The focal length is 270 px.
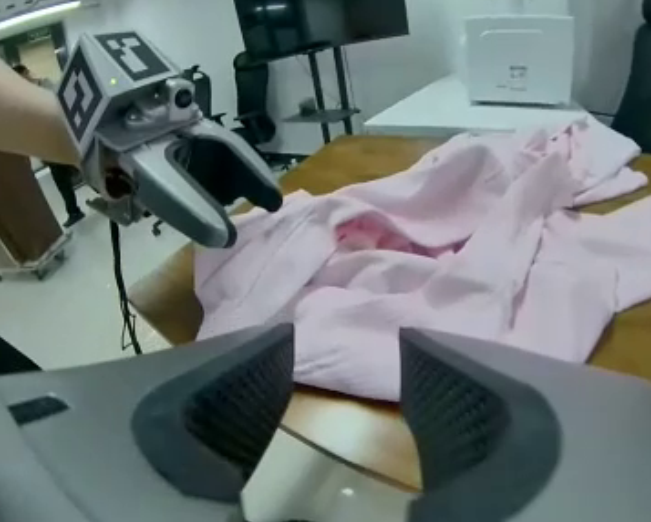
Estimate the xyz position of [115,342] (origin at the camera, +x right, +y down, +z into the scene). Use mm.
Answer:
(-1188, 509, 1408)

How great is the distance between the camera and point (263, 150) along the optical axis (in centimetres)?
267.2

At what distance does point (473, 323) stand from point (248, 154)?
0.755 feet

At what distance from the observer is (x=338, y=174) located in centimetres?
49.1

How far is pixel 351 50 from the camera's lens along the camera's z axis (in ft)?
4.994

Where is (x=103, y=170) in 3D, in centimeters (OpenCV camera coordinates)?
(-16.7, -5.8, 16.9)

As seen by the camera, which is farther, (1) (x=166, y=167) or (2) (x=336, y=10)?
(2) (x=336, y=10)

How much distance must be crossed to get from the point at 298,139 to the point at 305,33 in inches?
45.66

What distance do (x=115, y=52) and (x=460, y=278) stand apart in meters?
0.321

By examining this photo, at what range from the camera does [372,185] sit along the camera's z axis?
0.934 ft

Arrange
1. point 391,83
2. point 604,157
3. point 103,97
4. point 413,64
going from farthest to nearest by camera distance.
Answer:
point 391,83, point 413,64, point 604,157, point 103,97

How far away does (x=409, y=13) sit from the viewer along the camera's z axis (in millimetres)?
1175

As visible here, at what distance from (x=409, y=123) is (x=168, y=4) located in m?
3.421

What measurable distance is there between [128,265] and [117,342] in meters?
0.774

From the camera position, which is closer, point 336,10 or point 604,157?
point 604,157

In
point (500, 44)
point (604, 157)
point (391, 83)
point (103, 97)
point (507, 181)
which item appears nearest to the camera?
point (103, 97)

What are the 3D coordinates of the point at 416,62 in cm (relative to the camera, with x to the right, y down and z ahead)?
(56.4, -121.5, 136.3)

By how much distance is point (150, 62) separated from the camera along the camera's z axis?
6.69 inches

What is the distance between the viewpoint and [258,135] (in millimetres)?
2299

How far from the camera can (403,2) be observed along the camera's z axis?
830mm

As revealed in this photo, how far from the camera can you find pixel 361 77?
1620mm

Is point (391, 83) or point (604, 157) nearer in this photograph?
point (604, 157)

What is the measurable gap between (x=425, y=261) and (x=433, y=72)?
5.642 ft
